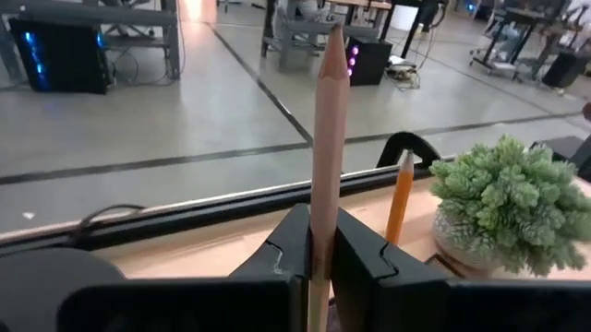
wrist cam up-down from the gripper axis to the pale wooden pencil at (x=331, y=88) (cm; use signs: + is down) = -4.9
